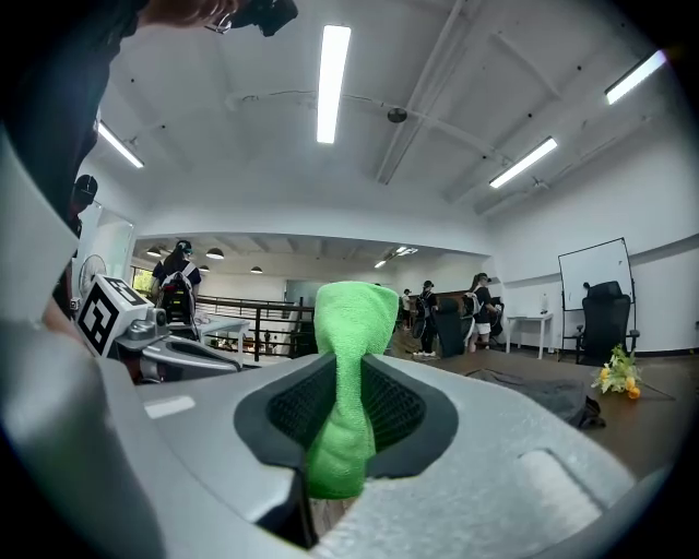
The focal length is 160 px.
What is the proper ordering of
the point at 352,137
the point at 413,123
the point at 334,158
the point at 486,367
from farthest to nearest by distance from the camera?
the point at 334,158 → the point at 352,137 → the point at 413,123 → the point at 486,367

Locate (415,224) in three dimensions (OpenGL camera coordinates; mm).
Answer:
(1200, 904, -2876)

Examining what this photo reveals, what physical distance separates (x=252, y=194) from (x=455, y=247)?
3.924 meters

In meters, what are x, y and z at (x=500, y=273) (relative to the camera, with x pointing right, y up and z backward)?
(3.394, -0.009, -2.979)

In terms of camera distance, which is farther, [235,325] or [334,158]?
[334,158]

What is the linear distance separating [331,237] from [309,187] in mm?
1005

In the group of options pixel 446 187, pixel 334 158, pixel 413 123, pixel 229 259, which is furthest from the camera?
pixel 229 259

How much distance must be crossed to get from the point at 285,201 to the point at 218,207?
1.240 m

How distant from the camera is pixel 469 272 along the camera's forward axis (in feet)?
12.559

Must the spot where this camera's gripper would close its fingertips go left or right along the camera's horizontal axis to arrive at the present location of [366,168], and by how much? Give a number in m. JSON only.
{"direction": "right", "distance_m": 0.295}

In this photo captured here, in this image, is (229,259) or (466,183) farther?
(229,259)

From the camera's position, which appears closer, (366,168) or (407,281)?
(366,168)

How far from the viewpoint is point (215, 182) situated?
2.372 meters

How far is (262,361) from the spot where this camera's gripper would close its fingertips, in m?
2.744

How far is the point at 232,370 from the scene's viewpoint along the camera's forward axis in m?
0.138

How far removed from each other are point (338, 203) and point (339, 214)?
212mm

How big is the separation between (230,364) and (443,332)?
1.734 m

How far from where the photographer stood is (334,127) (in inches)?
52.82

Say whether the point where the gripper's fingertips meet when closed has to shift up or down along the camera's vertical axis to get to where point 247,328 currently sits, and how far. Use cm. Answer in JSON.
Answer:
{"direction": "down", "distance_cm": 73.4}

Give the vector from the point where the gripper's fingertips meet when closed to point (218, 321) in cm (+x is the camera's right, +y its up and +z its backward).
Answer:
(-151.4, -50.7, -146.4)

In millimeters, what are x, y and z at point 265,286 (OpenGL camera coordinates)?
(-3134, -498, -5701)

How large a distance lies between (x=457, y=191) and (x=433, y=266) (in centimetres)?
292.0

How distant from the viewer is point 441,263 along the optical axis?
16.147 feet

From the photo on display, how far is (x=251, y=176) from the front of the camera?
249.5cm

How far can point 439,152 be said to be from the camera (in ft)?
6.996

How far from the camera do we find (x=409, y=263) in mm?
6464

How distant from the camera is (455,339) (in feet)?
4.873
